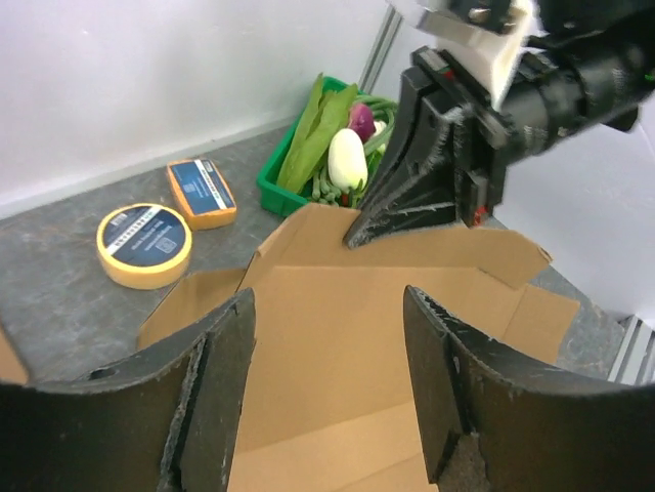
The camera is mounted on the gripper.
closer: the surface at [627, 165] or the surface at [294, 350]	the surface at [294, 350]
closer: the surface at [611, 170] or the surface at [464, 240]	the surface at [464, 240]
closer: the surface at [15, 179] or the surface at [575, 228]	the surface at [15, 179]
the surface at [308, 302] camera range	314 mm
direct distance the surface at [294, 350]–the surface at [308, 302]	47 mm
